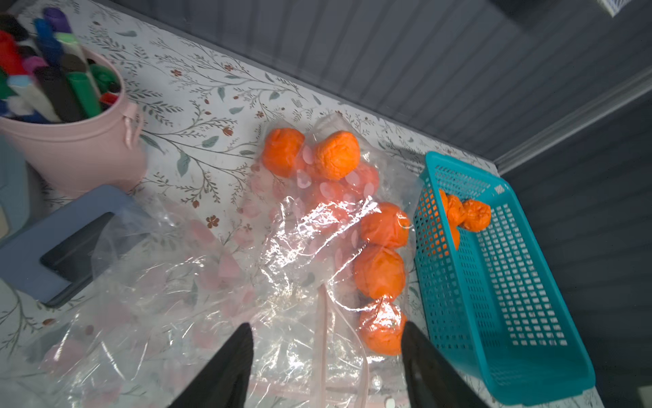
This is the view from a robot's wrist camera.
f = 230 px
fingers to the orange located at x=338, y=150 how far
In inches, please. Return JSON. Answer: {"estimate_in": 9.1}
